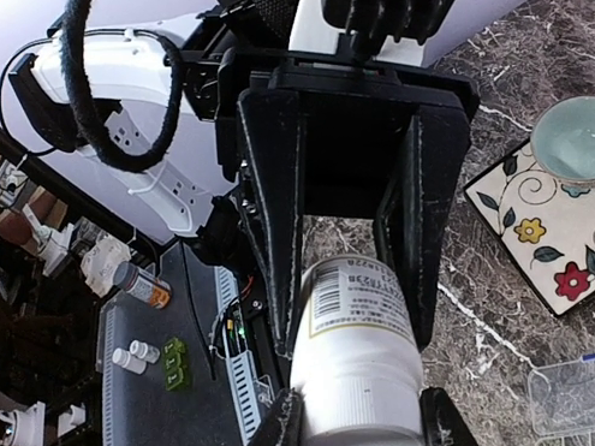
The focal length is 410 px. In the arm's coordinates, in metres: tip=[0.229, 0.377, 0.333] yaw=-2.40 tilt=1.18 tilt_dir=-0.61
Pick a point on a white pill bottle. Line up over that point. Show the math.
White pill bottle: pixel (356, 366)
Where the gripper would land: (361, 407)
Offset right in the image ≈ 0.008 m
Offset up in the image ≈ 0.006 m
Image right, in the arm's axes = (cos(yaw), sin(yaw)) = (cos(-2.40), sin(-2.40)) = (-0.737, -0.675)
Image up, in the arm's axes = (-sin(yaw), cos(yaw)) = (0.675, -0.737)
Move = offset right × image right + offset up × image up = 0.008 × (-0.737, -0.675) + 0.006 × (0.675, -0.737) = (-0.002, -0.010) m
Target = tip + move = (0.229, 0.377) + (-0.002, -0.010) = (0.227, 0.367) m
Distance to move = √((-0.002)² + (-0.010)²) = 0.010 m
Lined up before the move (within 0.02 m)? 0.010 < 0.02, so yes
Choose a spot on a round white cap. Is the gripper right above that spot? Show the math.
Round white cap: pixel (362, 434)
Where the gripper would land: (361, 407)
Offset right in the image ≈ 0.010 m
Offset up in the image ≈ -0.009 m
Image right, in the arm's axes = (cos(yaw), sin(yaw)) = (cos(-2.40), sin(-2.40)) = (-0.737, -0.675)
Image up, in the arm's axes = (-sin(yaw), cos(yaw)) = (0.675, -0.737)
Move = offset right × image right + offset up × image up = 0.010 × (-0.737, -0.675) + (-0.009) × (0.675, -0.737) = (-0.013, 0.000) m
Target = tip + move = (0.229, 0.377) + (-0.013, 0.000) = (0.216, 0.377) m
Distance to move = √((-0.013)² + 0.000²) = 0.013 m
Lined up (within 0.02 m)? 0.013 < 0.02, so yes
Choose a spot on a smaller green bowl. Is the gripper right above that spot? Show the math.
Smaller green bowl: pixel (583, 137)
Where the gripper would land: (361, 407)
Offset right in the image ≈ 0.141 m
Offset up in the image ≈ 0.298 m
Image right, in the arm's axes = (cos(yaw), sin(yaw)) = (cos(-2.40), sin(-2.40)) = (-0.737, -0.675)
Image up, in the arm's axes = (-sin(yaw), cos(yaw)) = (0.675, -0.737)
Move = offset right × image right + offset up × image up = 0.141 × (-0.737, -0.675) + 0.298 × (0.675, -0.737) = (0.097, -0.315) m
Target = tip + move = (0.229, 0.377) + (0.097, -0.315) = (0.326, 0.062) m
Distance to move = √(0.097² + (-0.315)²) = 0.330 m
Lined up (within 0.02 m)? 0.330 ≥ 0.02, so no
